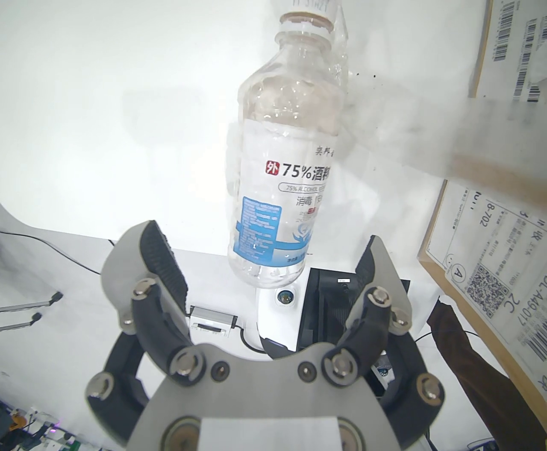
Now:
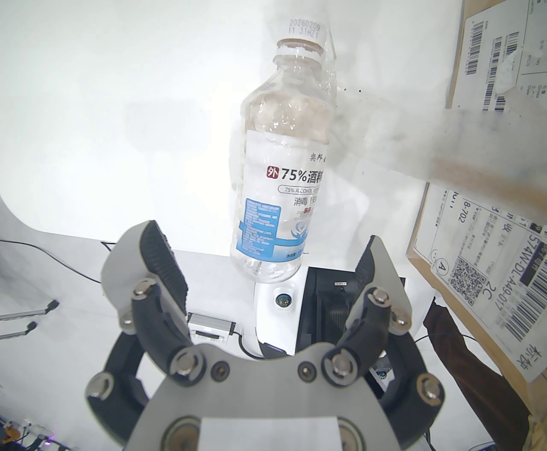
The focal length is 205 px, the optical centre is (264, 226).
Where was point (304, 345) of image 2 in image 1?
[305, 342]
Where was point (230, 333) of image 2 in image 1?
[232, 326]
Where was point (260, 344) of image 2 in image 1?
[262, 339]
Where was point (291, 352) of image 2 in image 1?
[292, 348]
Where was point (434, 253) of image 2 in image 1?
[450, 257]
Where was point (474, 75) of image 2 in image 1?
[503, 61]
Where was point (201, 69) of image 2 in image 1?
[194, 52]
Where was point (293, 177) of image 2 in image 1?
[296, 173]
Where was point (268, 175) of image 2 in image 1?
[267, 171]
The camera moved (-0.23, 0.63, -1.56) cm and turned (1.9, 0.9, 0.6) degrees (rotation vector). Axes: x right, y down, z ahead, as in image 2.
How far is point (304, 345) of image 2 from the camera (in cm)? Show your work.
Match in image 1: (305, 342)
Lens distortion: small
Corrected for the turn = (305, 342) rotated by (-1.9, -0.9, -0.6) degrees = (304, 350)
Parallax in y = 350 - 345 = 5 px, too small to triangulate
Estimated depth ≈ 72.7 cm
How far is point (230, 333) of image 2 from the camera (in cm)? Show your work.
Match in image 1: (232, 326)
Lens distortion: small
Corrected for the turn = (232, 326) rotated by (-1.9, -0.9, -0.6) degrees = (229, 335)
Parallax in y = 335 - 333 = 2 px, too small to triangulate
Estimated depth ≈ 117.2 cm
